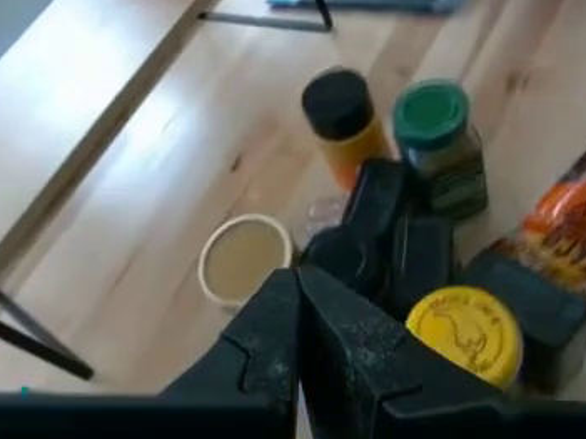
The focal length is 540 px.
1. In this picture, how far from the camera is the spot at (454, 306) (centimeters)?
25.9
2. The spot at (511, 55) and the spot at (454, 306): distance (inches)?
11.2
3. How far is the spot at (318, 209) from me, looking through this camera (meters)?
0.376
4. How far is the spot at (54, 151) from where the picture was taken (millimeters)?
370
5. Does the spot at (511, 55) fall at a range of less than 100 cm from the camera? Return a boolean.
True
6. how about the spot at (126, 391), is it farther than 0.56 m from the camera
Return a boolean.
False
